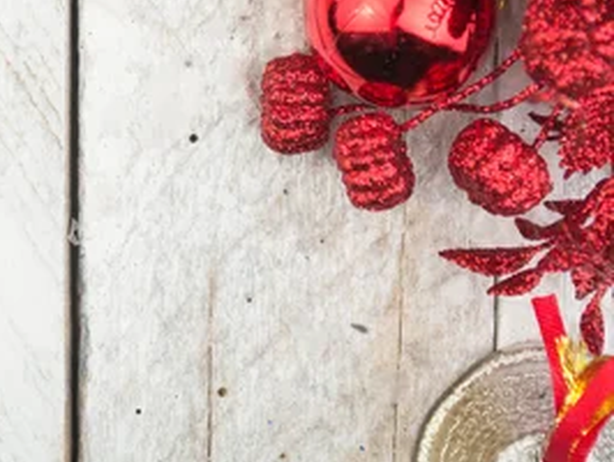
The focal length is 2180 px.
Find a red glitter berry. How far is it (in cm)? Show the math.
Location: (499, 169)
Edge pixels: (458, 137), (541, 202)
Span in the image = √((541 − 458)² + (202 − 137)²) = 105 px
Real span ≈ 2.2 cm
Distance = focal length × real span ÷ span in the image = 2180 × 2.2 ÷ 105 = 45.7 cm
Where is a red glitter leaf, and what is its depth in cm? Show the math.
Location: (490, 259)
Edge pixels: (442, 257), (534, 255)
Span in the image = √((534 − 442)² + (257 − 255)²) = 92 px
Real span ≈ 2.0 cm
Distance = focal length × real span ÷ span in the image = 2180 × 2.0 ÷ 92 = 47.4 cm
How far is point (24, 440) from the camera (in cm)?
49.8
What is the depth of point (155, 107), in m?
0.492
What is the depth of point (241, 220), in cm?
49.6
